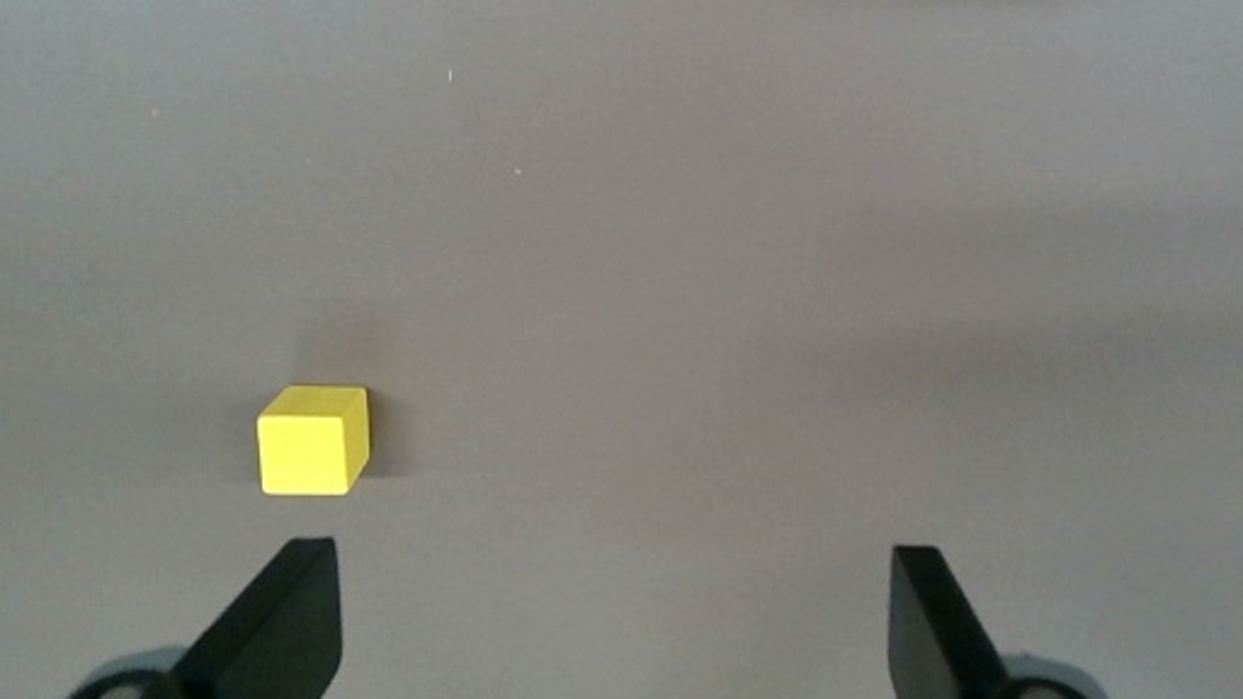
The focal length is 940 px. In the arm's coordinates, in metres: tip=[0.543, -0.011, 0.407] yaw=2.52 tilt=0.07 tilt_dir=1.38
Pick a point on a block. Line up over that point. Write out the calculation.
Block: pixel (316, 435)
Spot straight below the gripper: (640, 204)
Gap right in the picture ≈ -0.189 m
Gap up in the picture ≈ -0.126 m
Picture right, in the arm's axes = (cos(yaw), sin(yaw)) = (cos(2.52), sin(2.52)) = (-0.813, 0.582)
Picture up, in the arm's axes = (-sin(yaw), cos(yaw)) = (-0.582, -0.813)
Move = gap right · picture right + gap up · picture up = -0.189 · (-0.813, 0.582) + (-0.126) · (-0.582, -0.813) = (0.227, -0.008) m
Goal = tip + move = (0.543, -0.011) + (0.227, -0.008) = (0.770, -0.019) m
Distance to move = √(0.227² + (-0.008)²) = 0.227 m
Lined up already (within 0.02 m)? 0.227 ≥ 0.02, so no
